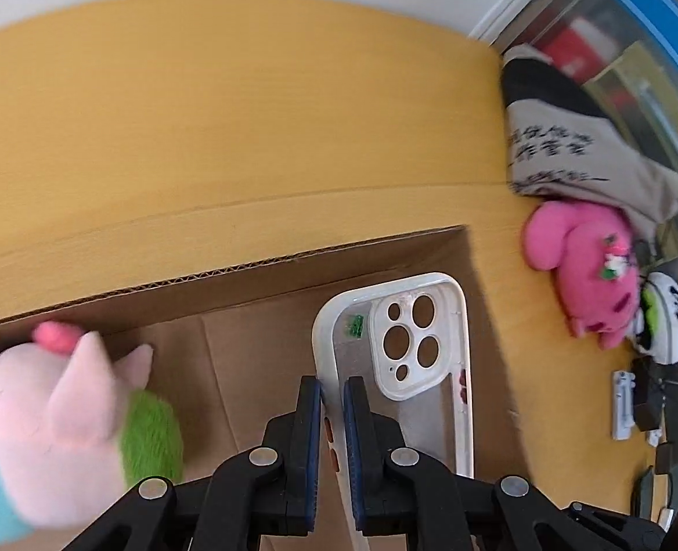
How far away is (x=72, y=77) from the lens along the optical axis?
0.806 ft

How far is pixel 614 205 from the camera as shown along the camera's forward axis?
14.59 inches

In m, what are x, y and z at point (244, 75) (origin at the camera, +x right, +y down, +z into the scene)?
(-0.098, -0.211, 0.323)

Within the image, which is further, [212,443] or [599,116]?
[599,116]

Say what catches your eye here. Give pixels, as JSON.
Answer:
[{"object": "fuzzy pastel plush toy", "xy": [26, 433]}]

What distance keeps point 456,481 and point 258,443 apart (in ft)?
0.56

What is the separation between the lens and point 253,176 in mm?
287

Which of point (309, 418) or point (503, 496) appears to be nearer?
point (503, 496)

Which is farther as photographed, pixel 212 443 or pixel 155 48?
pixel 155 48

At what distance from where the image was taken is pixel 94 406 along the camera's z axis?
124 mm

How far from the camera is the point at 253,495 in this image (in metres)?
0.07

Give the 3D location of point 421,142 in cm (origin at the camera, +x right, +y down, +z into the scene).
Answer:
(9.6, -15.5, 38.8)

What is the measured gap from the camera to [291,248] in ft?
0.91

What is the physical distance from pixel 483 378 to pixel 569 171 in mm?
323

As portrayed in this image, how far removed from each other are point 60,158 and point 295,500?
31.0cm

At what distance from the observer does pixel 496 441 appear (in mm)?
232

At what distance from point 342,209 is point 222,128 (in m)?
0.13

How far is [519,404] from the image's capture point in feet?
1.05
